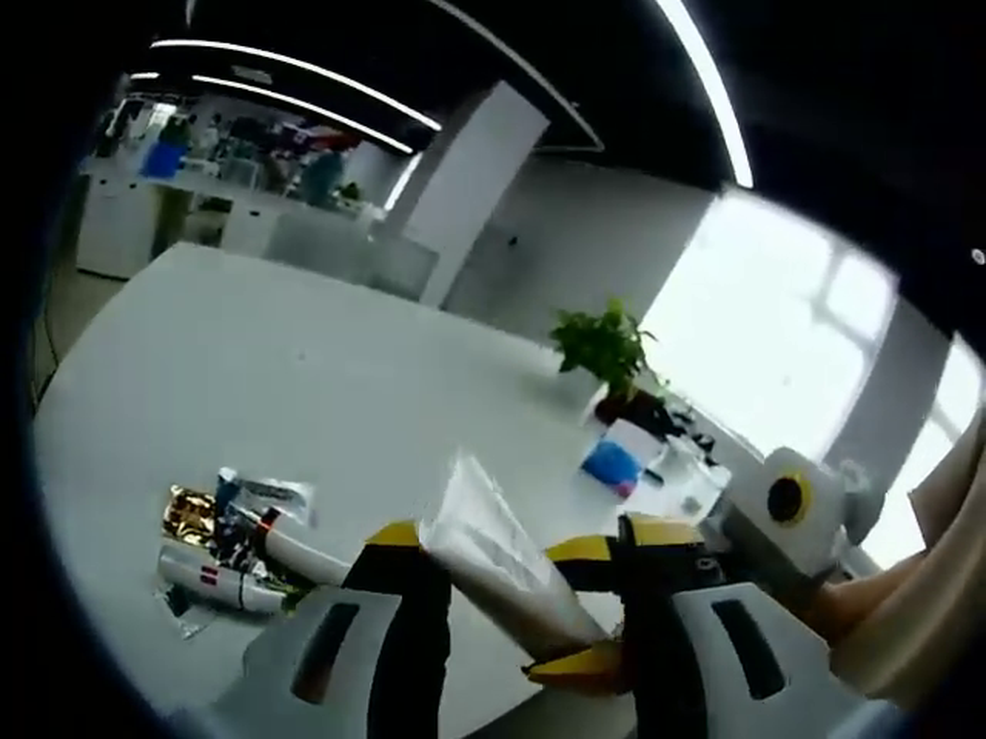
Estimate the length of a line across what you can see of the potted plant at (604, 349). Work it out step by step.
Actual size ≈ 34.2 cm
Edge pixels: (560, 311), (636, 376)
Size in pixels = √((636 − 560)² + (376 − 311)²) = 100 px
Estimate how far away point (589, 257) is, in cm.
273.3
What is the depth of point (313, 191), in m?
2.610
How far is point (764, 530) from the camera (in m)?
0.123
